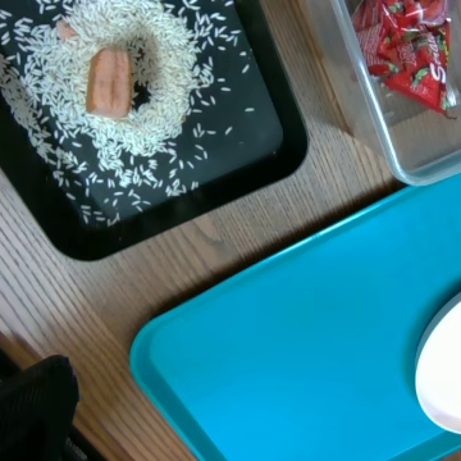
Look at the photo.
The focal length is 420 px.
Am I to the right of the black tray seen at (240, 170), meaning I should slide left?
yes
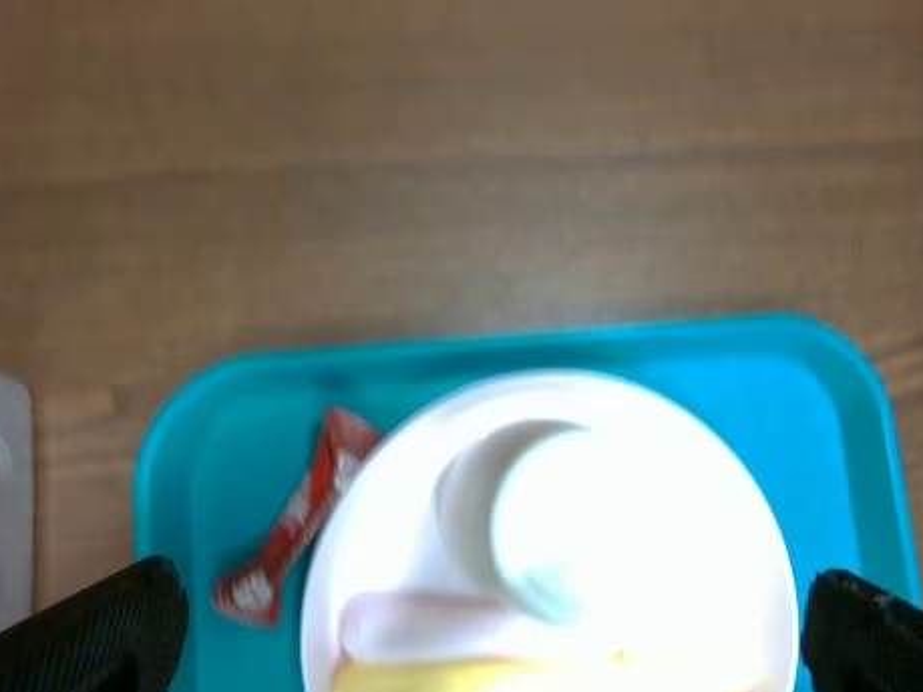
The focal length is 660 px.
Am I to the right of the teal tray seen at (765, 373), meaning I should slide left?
no
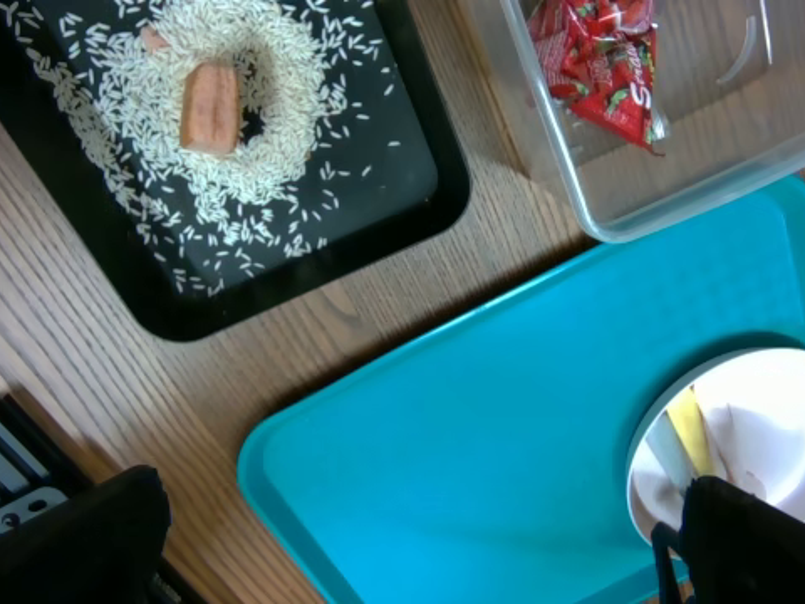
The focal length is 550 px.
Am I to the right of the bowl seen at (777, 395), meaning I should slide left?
no
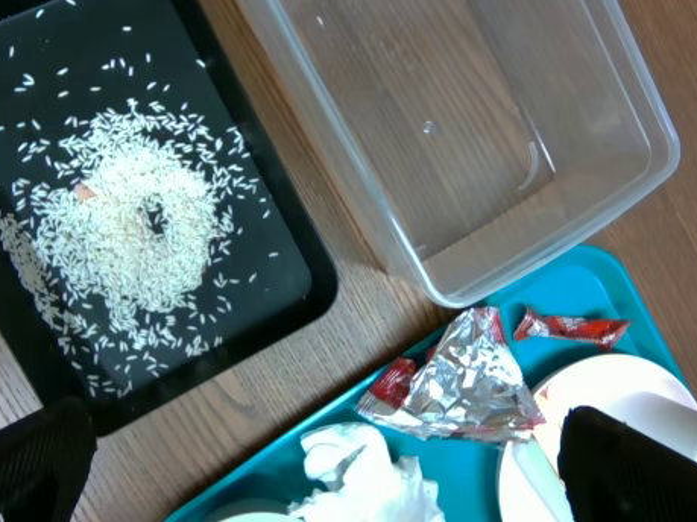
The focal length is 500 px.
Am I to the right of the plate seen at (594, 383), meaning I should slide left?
no
